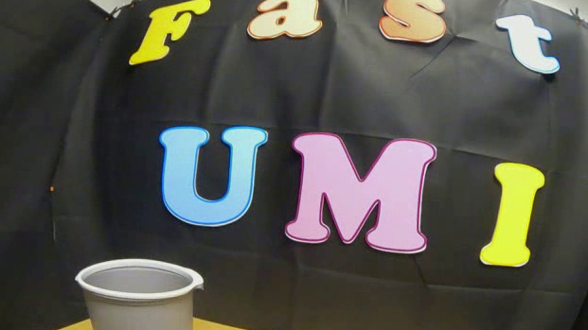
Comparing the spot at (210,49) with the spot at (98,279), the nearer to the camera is the spot at (98,279).
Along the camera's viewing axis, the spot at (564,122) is 65.8 cm out.
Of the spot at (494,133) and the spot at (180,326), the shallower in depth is the spot at (180,326).
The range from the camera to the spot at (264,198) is 80.3 cm.
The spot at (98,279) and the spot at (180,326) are 19.8 cm apart.
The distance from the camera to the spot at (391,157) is 74.3 cm.
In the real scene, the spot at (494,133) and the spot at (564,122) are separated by 29.2 cm, point to point.
